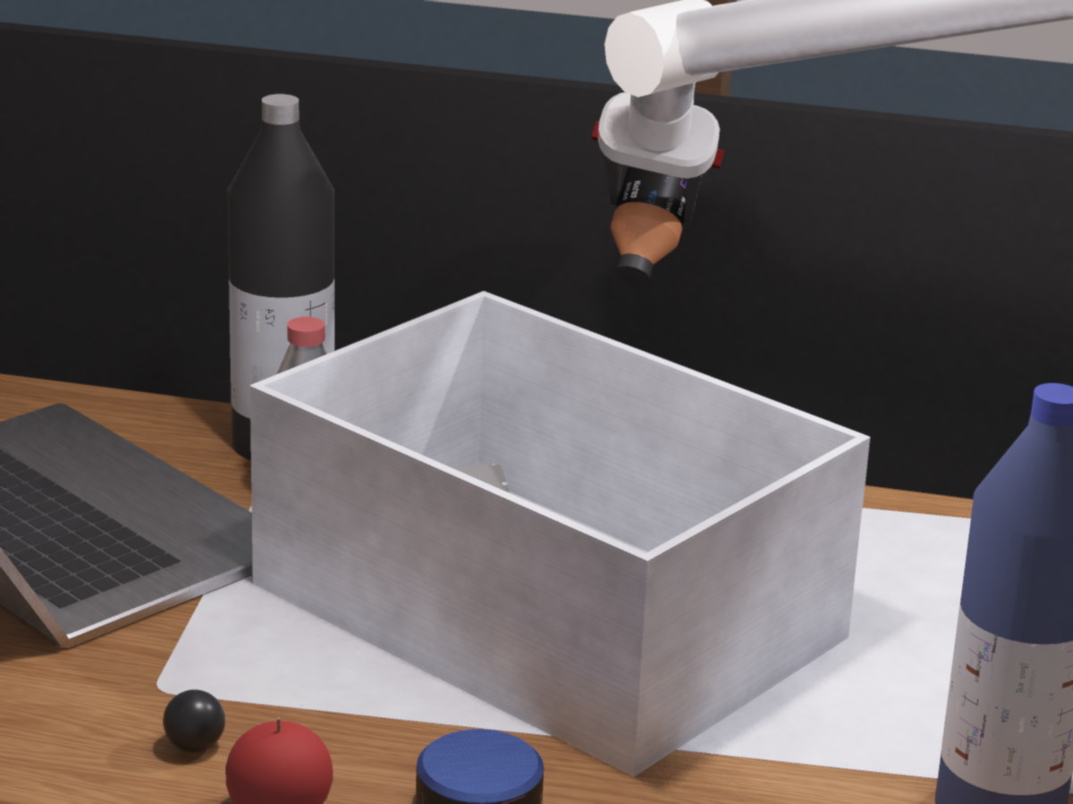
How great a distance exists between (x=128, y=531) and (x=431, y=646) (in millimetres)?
304

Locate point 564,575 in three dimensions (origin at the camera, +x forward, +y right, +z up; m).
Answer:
(1.664, 0.019, -0.118)

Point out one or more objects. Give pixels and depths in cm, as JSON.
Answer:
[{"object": "ball", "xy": [194, 720], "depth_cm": 166.4}]

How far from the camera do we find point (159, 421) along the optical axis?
2153 mm

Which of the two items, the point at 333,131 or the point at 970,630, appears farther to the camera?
the point at 333,131

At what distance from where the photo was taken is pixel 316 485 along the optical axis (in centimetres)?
181.1

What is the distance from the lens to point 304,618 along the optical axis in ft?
6.09

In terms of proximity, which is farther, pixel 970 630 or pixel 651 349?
pixel 651 349

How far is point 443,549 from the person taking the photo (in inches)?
68.46

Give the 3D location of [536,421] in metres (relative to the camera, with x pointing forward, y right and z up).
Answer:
(2.003, 0.000, -0.016)

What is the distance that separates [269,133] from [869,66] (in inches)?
167.94

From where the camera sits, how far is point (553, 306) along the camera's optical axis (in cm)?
233.5

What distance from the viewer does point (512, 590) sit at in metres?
1.70

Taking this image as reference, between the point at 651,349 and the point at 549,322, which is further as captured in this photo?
the point at 651,349

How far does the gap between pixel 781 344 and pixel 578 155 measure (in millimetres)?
261

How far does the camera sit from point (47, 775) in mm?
1656

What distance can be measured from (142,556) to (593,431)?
370mm

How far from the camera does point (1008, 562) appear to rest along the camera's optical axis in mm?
1541
